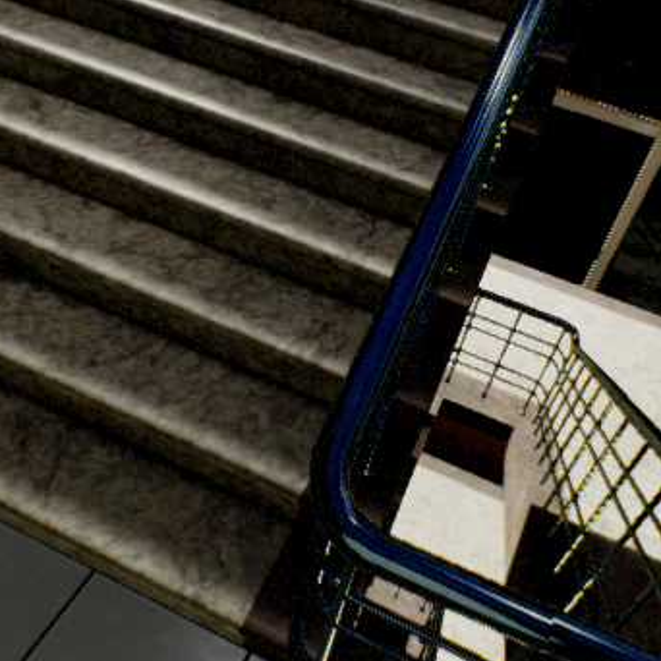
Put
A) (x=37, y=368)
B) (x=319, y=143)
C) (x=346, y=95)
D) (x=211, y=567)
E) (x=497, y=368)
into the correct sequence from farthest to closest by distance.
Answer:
1. (x=497, y=368)
2. (x=346, y=95)
3. (x=319, y=143)
4. (x=37, y=368)
5. (x=211, y=567)

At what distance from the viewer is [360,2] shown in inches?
88.9

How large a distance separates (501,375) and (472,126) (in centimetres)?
420

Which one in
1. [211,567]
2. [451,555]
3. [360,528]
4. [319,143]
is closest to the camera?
[360,528]

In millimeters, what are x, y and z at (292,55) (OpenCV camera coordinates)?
(-134, -1015, 2206)

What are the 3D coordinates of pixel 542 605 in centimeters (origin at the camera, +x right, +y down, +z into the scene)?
(32, 40, 93)

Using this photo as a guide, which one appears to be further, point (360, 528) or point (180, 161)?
point (180, 161)

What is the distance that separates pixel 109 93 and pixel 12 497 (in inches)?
56.5

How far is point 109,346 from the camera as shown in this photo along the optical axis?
2.02 m

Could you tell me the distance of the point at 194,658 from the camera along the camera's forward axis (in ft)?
5.78

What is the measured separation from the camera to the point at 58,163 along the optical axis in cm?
224

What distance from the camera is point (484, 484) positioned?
8573mm

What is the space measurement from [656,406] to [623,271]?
1614mm

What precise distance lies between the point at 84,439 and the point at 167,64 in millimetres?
1422

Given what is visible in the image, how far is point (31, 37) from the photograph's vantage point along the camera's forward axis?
2.38 metres

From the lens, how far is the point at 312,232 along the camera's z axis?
2.01 m

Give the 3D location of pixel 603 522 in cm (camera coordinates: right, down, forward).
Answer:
(144, 99, 322)

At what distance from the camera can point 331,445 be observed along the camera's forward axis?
3.35 ft

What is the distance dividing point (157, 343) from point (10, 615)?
81 centimetres

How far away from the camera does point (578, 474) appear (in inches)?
152

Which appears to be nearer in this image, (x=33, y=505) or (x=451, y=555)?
(x=33, y=505)

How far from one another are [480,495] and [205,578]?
23.9 ft

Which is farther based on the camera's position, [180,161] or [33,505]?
[180,161]
